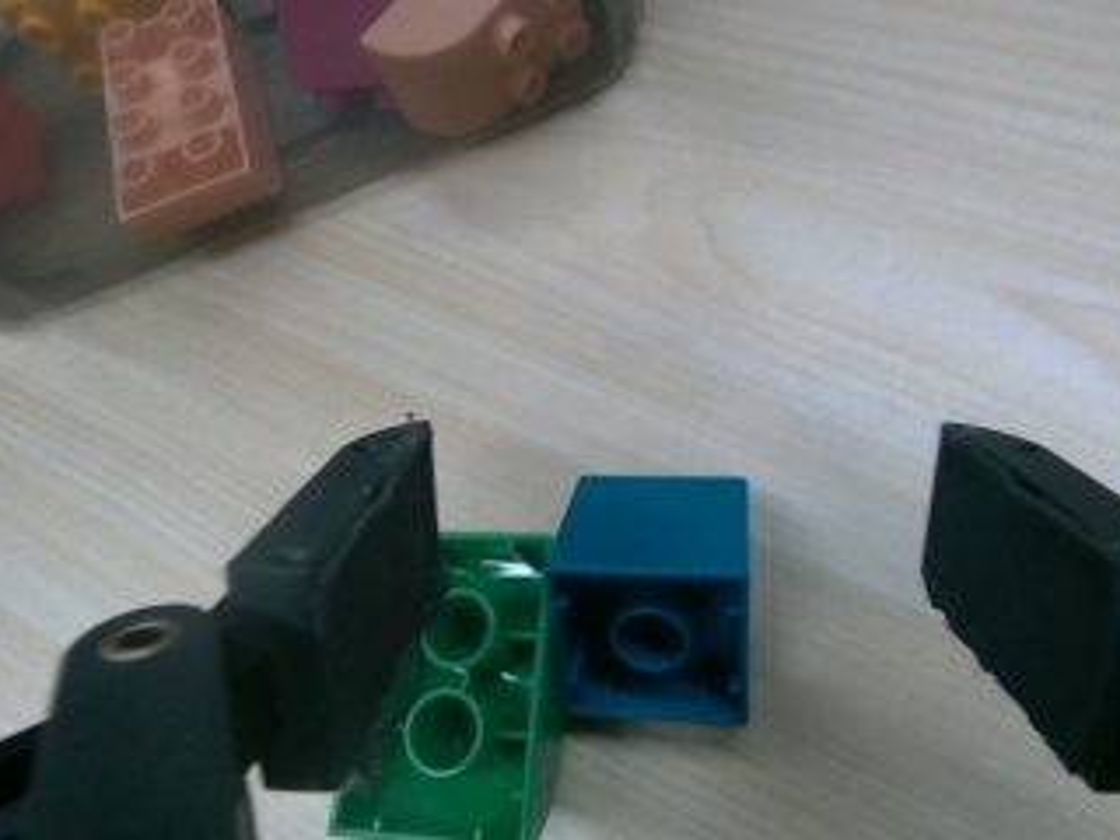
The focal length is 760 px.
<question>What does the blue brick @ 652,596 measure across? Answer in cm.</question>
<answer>It measures about 3.0cm.</answer>
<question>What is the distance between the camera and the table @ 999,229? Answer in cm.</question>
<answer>16.4cm, roughly.</answer>
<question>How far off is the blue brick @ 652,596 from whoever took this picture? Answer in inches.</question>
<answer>About 4.8in from the camera.</answer>
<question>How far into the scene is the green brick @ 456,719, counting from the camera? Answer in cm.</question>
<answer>Depth: 12.5cm.</answer>
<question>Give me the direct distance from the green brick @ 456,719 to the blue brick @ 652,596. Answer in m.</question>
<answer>Roughly 0.038m in a straight line.</answer>
